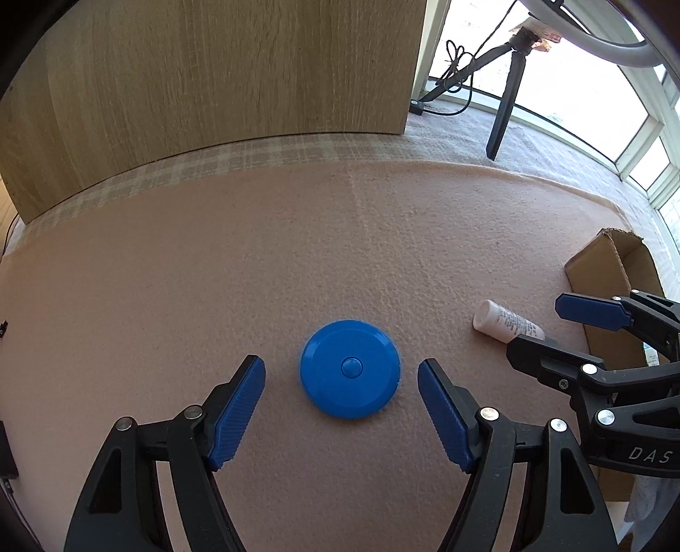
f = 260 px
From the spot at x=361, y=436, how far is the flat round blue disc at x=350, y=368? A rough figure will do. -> Approximately 4 cm.
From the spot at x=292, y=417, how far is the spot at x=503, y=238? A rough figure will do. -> Approximately 21 cm.
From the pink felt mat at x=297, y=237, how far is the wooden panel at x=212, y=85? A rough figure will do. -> Approximately 17 cm.
